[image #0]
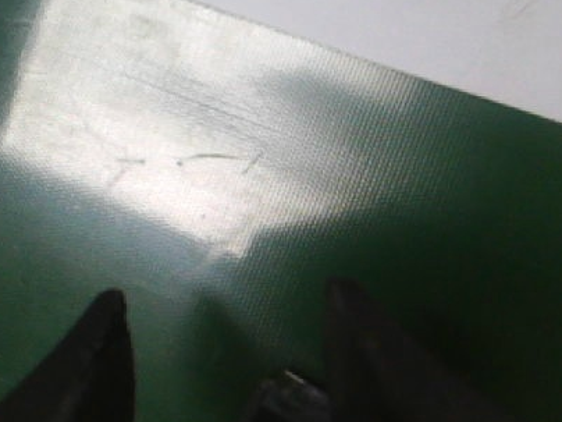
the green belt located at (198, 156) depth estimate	0.162 m
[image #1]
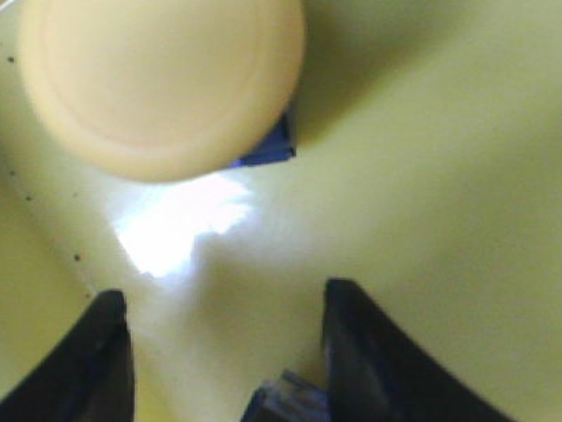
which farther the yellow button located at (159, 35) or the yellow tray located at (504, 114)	the yellow tray
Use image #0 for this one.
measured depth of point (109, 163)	0.164 m
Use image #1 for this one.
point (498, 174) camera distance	0.160 m
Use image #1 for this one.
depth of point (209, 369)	0.166 m
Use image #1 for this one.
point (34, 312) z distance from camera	0.148 m
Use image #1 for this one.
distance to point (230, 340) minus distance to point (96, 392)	0.079 m
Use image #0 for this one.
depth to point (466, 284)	0.157 m
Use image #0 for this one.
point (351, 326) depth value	0.099 m
